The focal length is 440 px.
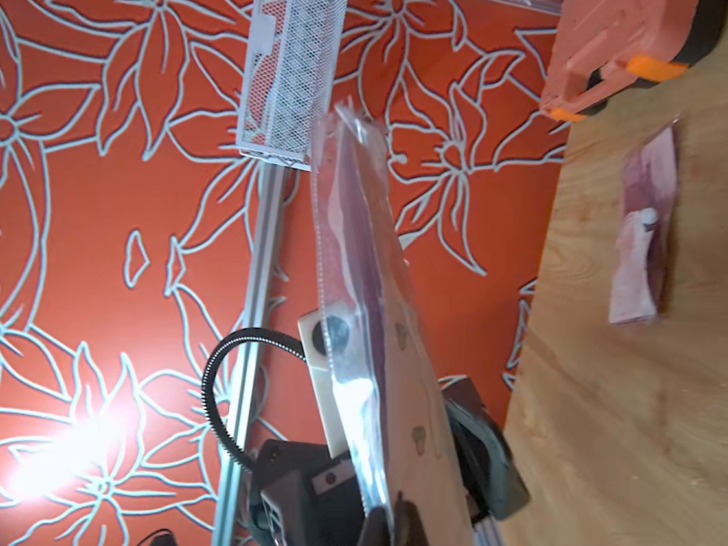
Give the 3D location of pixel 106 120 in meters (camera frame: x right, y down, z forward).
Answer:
(-0.395, -0.219, 0.708)

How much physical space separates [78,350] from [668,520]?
0.83 meters

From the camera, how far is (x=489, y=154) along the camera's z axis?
2.217 feet

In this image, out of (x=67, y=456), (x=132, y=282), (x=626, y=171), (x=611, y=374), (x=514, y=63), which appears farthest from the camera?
(x=67, y=456)

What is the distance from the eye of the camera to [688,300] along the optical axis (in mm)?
319

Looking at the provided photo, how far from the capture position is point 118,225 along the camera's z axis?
28.56 inches

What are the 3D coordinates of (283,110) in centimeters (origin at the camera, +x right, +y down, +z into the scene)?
(-11.1, -21.3, 62.7)

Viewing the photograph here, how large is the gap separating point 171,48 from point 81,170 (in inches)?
8.94

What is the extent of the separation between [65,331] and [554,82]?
2.720 ft

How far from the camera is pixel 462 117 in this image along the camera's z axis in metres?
0.68

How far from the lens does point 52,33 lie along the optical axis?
2.292 ft

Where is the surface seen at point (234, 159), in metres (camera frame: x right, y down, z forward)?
(-0.199, -0.165, 0.700)

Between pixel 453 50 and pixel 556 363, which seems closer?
pixel 556 363

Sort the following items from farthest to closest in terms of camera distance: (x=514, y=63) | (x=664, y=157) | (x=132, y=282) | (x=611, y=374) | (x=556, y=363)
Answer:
(x=132, y=282) → (x=514, y=63) → (x=556, y=363) → (x=611, y=374) → (x=664, y=157)

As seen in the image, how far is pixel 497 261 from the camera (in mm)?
688

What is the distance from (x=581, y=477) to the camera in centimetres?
42.3

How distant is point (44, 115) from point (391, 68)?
1.778ft

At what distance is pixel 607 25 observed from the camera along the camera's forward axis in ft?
1.38

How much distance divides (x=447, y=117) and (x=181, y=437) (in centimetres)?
66.3

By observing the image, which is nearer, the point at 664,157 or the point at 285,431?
the point at 664,157

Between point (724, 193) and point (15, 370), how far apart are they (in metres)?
0.99

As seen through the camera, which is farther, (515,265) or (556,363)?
(515,265)

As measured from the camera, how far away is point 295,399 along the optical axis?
0.74 meters
